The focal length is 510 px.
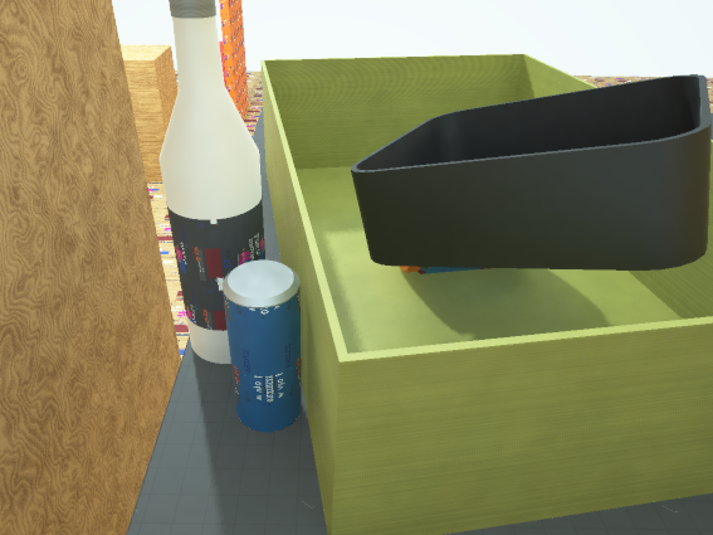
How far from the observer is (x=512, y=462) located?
0.314 metres

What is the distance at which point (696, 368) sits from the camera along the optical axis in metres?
0.296

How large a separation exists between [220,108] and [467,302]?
32.6 cm

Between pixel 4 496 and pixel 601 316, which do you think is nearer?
pixel 601 316

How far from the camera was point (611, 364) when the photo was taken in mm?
279

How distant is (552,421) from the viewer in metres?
0.298

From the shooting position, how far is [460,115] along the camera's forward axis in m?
0.574

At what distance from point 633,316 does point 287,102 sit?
526mm

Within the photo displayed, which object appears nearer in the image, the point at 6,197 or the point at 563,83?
the point at 6,197

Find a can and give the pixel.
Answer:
[264, 343]

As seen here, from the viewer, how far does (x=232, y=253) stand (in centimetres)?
40.0

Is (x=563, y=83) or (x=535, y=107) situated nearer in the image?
(x=535, y=107)

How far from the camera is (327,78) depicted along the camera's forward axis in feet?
2.451

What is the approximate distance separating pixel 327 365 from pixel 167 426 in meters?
0.199

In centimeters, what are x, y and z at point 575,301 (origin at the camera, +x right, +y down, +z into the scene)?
(23.1, 3.6, 56.6)

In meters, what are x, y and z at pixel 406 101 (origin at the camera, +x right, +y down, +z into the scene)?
(0.075, -0.255, 0.794)

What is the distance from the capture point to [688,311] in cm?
54.3

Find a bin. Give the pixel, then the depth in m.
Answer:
[551, 190], 0.342 m

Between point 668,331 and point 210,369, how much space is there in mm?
347

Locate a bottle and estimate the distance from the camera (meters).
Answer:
(208, 174), 0.358 meters
